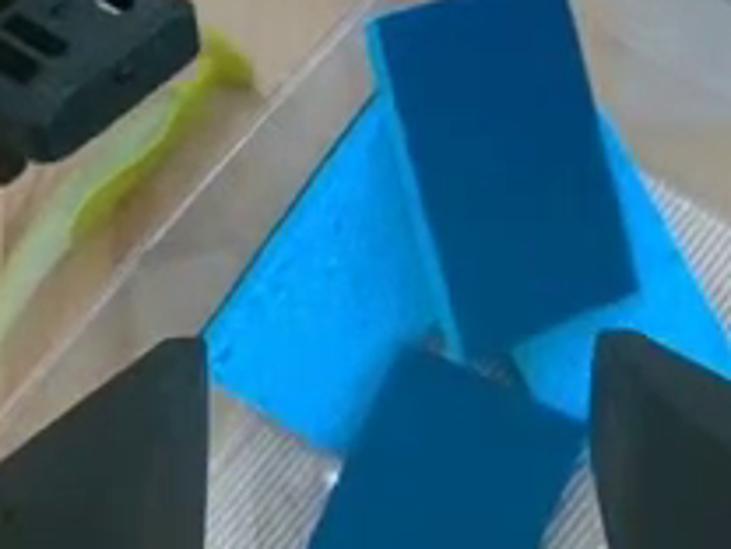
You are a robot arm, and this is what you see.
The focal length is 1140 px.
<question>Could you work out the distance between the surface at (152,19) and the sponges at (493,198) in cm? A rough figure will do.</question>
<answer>around 12 cm</answer>
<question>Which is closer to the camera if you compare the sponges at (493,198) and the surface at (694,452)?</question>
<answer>the surface at (694,452)</answer>
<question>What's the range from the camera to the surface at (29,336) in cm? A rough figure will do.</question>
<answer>around 42 cm</answer>
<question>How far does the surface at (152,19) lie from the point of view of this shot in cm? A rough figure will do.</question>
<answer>around 27 cm</answer>
